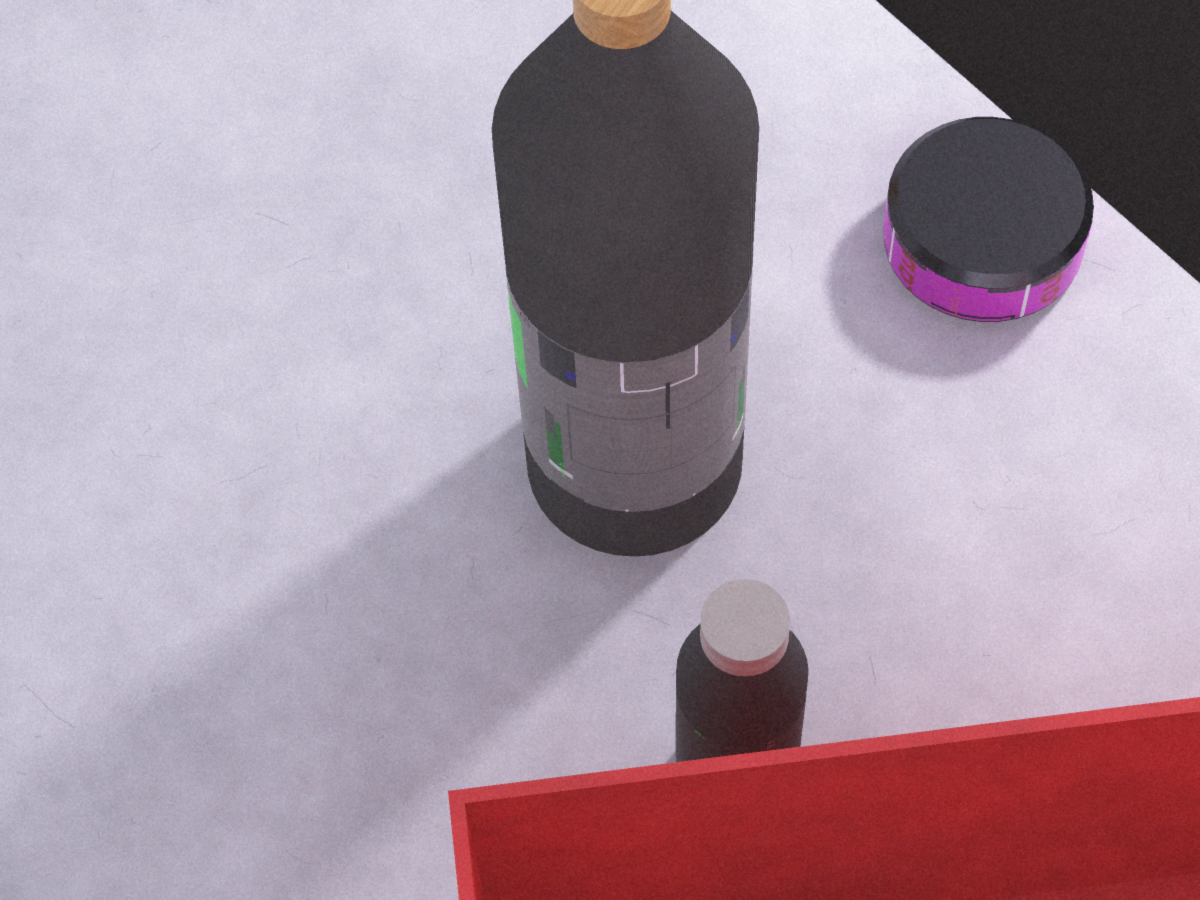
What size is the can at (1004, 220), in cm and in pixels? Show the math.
True size ≈ 8.4 cm
Opposite edges: (886, 204), (1089, 233)
Size in the image = sqrt((1089 - 886)^2 + (233 - 204)^2) = 205 px
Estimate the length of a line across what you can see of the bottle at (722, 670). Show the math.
True size ≈ 4.6 cm
Opposite edges: (676, 670), (808, 670)
Size in the image = 808 - 676 = 132 px
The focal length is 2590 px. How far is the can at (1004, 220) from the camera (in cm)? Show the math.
Distance = focal length * true size / size in the image = 2590 * 8.4 / 205 = 106.1 cm
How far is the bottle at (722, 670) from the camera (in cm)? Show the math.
Distance = focal length * true size / size in the image = 2590 * 4.6 / 132 = 90.3 cm
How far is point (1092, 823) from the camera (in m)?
0.900
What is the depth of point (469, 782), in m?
0.992
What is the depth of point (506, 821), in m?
0.827
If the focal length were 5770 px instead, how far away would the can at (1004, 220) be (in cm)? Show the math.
Distance = focal length * true size / size in the image = 5770 * 8.4 / 205 = 236.4 cm
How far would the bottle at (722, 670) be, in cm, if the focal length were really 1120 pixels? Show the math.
Distance = focal length * true size / size in the image = 1120 * 4.6 / 132 = 39.0 cm
